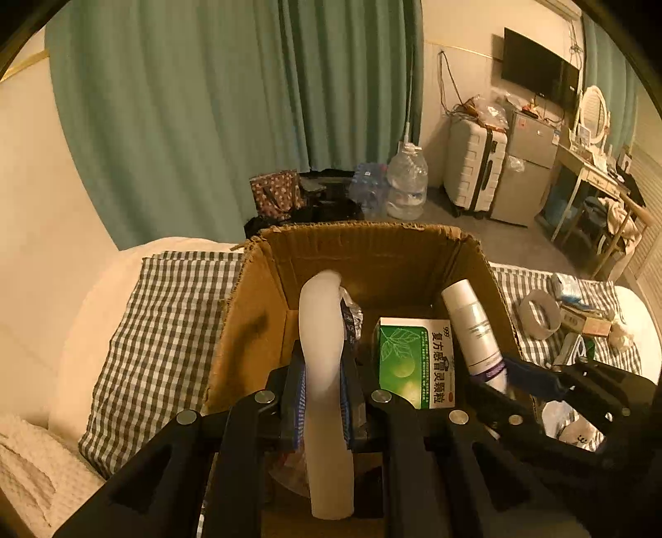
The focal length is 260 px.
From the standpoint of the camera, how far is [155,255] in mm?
402

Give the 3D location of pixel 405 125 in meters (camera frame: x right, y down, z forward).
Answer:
(0.574, -1.070, 1.416)

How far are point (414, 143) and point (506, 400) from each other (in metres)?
1.81

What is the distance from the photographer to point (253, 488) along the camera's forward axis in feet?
0.14

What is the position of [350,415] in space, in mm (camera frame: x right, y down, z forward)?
(9, 40, 69)

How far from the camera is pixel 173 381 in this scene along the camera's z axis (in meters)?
0.27

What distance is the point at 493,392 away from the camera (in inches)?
3.83

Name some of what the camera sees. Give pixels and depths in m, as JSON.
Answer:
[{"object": "cardboard box", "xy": [257, 315], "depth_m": 0.225}, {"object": "green medicine box", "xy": [416, 360], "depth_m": 0.202}]

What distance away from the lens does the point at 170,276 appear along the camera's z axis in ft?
1.22

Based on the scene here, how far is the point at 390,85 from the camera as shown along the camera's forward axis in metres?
1.24

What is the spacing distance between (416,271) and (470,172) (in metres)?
1.34

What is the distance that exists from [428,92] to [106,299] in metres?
1.85

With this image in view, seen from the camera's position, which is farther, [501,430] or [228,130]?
[228,130]

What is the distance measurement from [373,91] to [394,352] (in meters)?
1.73

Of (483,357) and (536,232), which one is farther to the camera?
(536,232)

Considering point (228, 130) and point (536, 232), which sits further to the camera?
point (536, 232)

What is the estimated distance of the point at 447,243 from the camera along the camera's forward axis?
8.61 inches

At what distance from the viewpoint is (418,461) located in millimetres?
47
